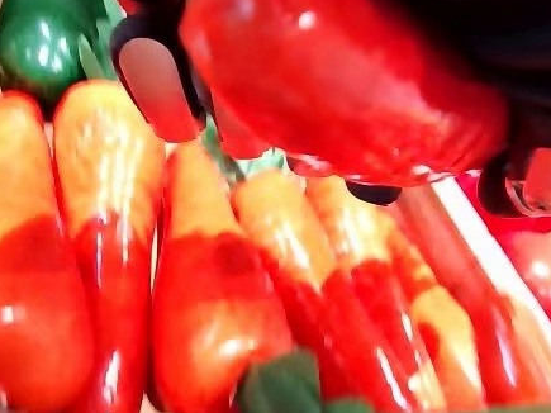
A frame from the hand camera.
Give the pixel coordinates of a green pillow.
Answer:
No green pillow in view, so I can't say.
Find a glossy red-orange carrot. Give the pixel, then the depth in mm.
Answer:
column 342, row 66, 49 mm
